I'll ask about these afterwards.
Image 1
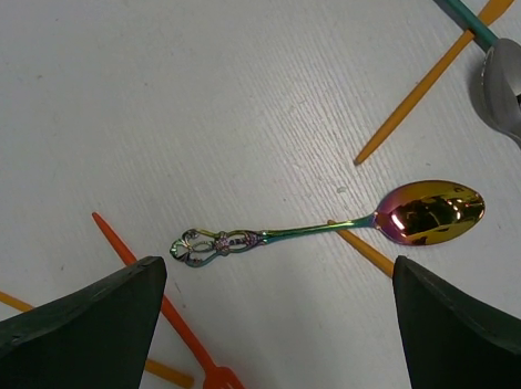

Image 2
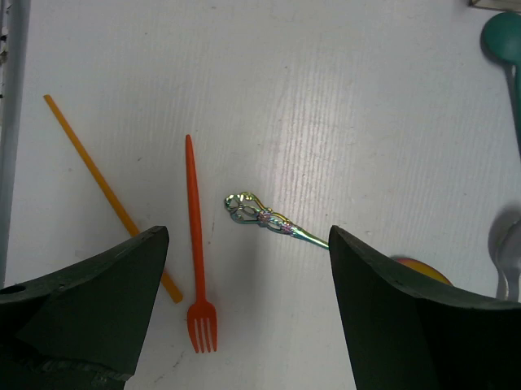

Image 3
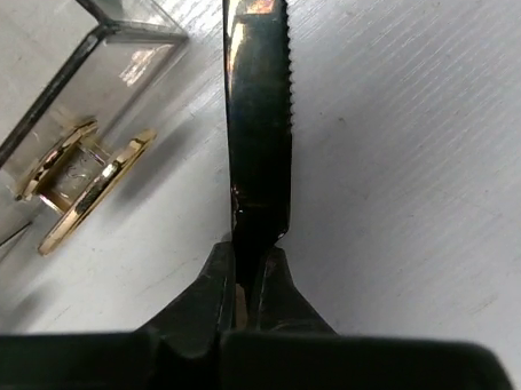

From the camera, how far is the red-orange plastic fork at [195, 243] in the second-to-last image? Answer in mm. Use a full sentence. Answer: Seen from the camera, the red-orange plastic fork at [195, 243] in the second-to-last image lies at a depth of 254 mm.
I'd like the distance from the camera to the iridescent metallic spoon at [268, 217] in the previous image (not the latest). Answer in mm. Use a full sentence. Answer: The estimated depth of the iridescent metallic spoon at [268, 217] in the previous image (not the latest) from the camera is 259 mm.
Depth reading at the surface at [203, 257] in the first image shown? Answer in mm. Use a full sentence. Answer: The range from the camera to the surface at [203, 257] in the first image shown is 295 mm.
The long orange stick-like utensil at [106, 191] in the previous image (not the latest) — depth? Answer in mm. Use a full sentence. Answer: The z-distance from the camera to the long orange stick-like utensil at [106, 191] in the previous image (not the latest) is 248 mm.
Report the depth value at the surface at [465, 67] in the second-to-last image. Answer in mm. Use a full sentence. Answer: From the lens, the surface at [465, 67] in the second-to-last image is about 265 mm away.
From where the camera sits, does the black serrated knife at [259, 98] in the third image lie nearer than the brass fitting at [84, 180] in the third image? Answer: Nope.
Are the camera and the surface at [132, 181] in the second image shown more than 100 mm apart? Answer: Yep.
